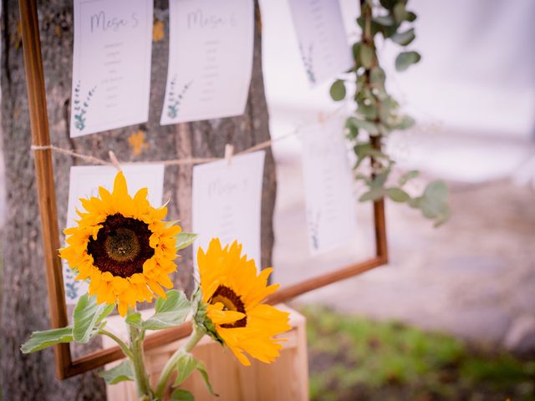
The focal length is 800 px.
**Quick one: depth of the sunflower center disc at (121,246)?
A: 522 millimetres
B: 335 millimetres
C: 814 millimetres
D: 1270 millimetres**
C

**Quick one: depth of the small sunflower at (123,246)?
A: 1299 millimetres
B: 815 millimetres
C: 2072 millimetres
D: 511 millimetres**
B

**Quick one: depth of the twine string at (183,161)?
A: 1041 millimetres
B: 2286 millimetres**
A

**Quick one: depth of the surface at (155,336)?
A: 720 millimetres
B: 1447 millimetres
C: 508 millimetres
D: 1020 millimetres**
D

